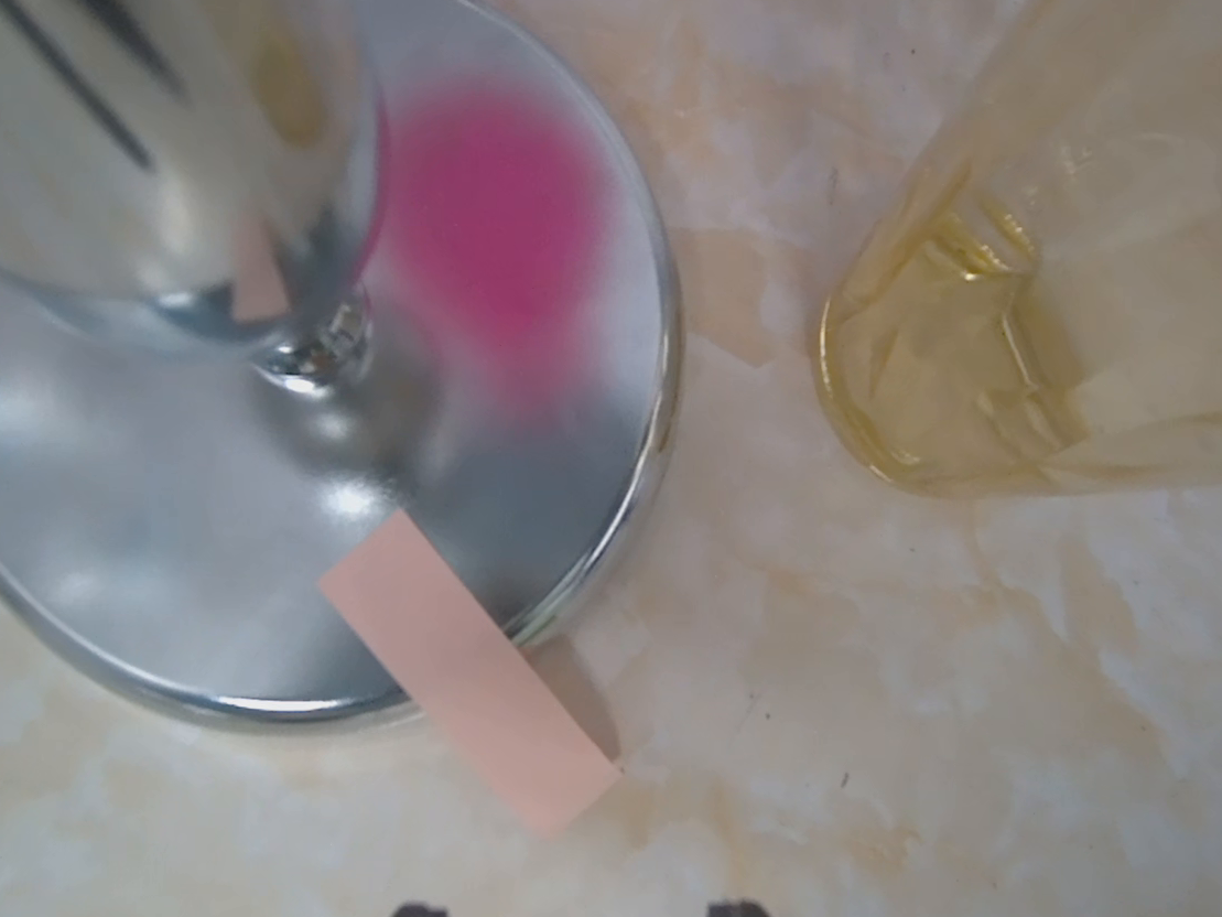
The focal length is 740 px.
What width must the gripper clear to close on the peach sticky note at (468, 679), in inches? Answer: approx. 0.8 in
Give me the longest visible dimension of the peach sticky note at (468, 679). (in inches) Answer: approx. 2.6 in
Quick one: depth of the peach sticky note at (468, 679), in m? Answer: approx. 0.140 m
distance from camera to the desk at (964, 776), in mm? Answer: approx. 161 mm
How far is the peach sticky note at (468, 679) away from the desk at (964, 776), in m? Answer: approx. 0.110 m
